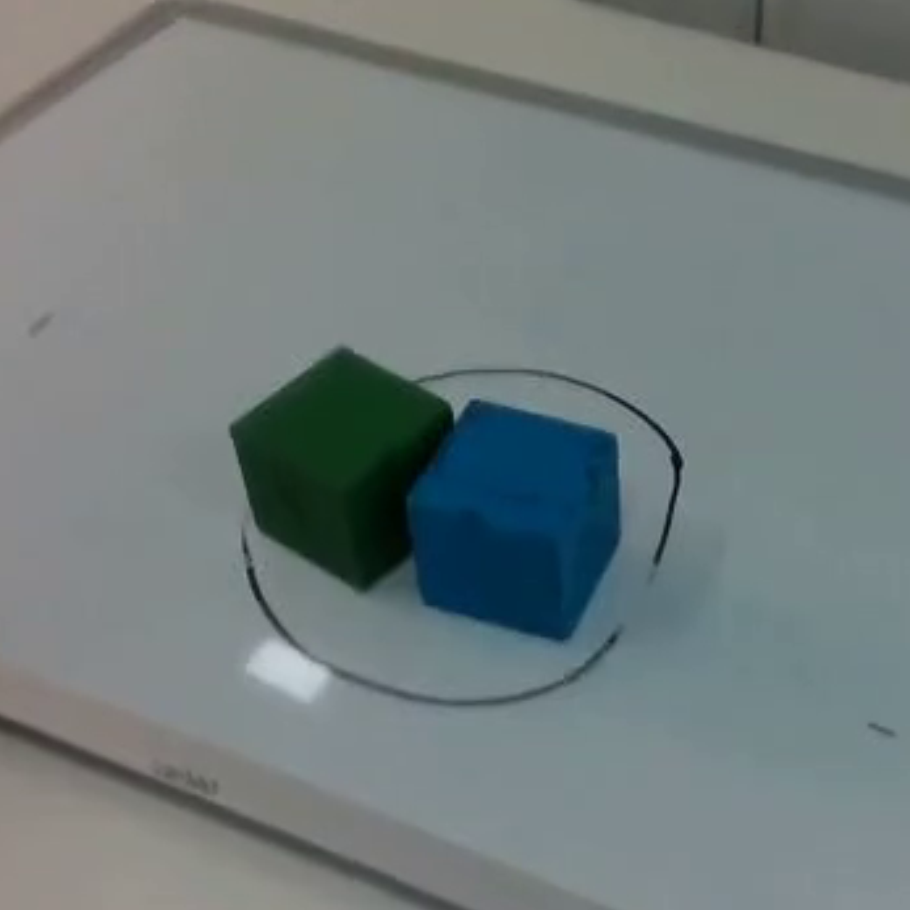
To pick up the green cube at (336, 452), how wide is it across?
around 5.6 cm
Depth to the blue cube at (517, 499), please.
around 46.8 cm
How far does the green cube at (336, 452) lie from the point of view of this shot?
around 48.5 cm
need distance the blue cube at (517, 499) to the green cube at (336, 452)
around 6.1 cm
